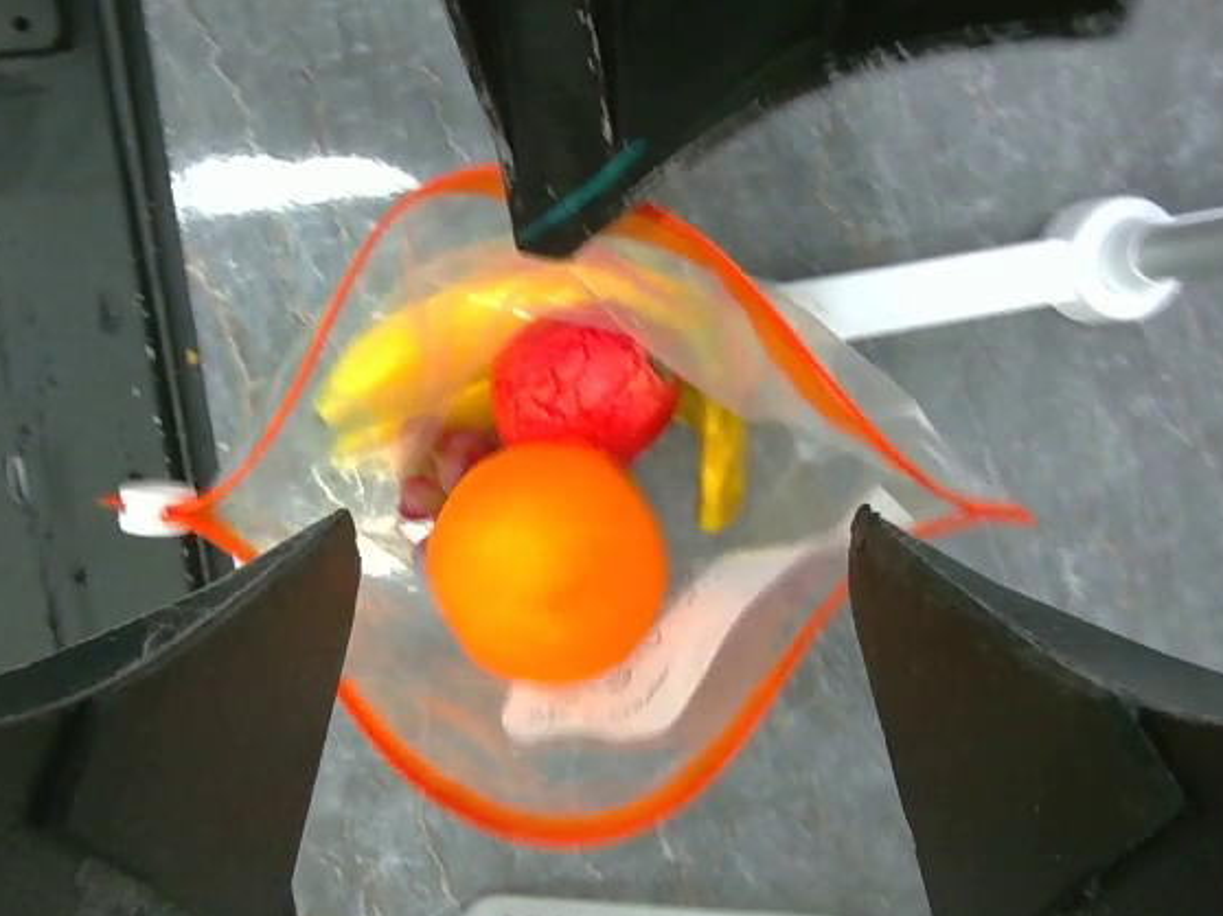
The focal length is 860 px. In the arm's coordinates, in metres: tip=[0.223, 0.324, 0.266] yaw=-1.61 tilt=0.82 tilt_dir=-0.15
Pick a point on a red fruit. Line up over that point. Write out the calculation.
Red fruit: at (566, 382)
Where the gripper would land: (561, 470)
Offset right in the picture ≈ 0.004 m
Offset up in the picture ≈ 0.027 m
Picture right, in the arm's axes = (cos(yaw), sin(yaw)) = (cos(-1.61), sin(-1.61)) = (-0.039, -0.999)
Picture up, in the arm's axes = (-sin(yaw), cos(yaw)) = (0.999, -0.039)
Move = offset right × picture right + offset up × picture up = 0.004 × (-0.039, -0.999) + 0.027 × (0.999, -0.039) = (0.027, -0.005) m
Goal = tip + move = (0.223, 0.324) + (0.027, -0.005) = (0.250, 0.319) m
Length of the move = √(0.027² + (-0.005)²) = 0.027 m
Lined up before moving (within 0.02 m)? 0.027 ≥ 0.02, so no
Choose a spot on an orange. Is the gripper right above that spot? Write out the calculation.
Orange: at (546, 553)
Where the gripper would land: (561, 470)
Offset right in the picture ≈ -0.005 m
Offset up in the picture ≈ -0.022 m
Picture right, in the arm's axes = (cos(yaw), sin(yaw)) = (cos(-1.61), sin(-1.61)) = (-0.039, -0.999)
Picture up, in the arm's axes = (-sin(yaw), cos(yaw)) = (0.999, -0.039)
Move = offset right × picture right + offset up × picture up = -0.005 × (-0.039, -0.999) + (-0.022) × (0.999, -0.039) = (-0.022, 0.006) m
Goal = tip + move = (0.223, 0.324) + (-0.022, 0.006) = (0.201, 0.330) m
Length of the move = √((-0.022)² + 0.006²) = 0.023 m
Lined up (within 0.02 m)? 0.023 ≥ 0.02, so no
